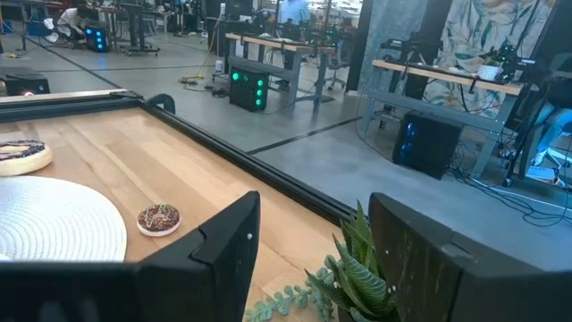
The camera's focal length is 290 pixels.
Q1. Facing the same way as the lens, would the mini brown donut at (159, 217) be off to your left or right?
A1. left

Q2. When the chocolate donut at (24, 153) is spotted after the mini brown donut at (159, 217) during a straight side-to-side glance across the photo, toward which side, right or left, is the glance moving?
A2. left

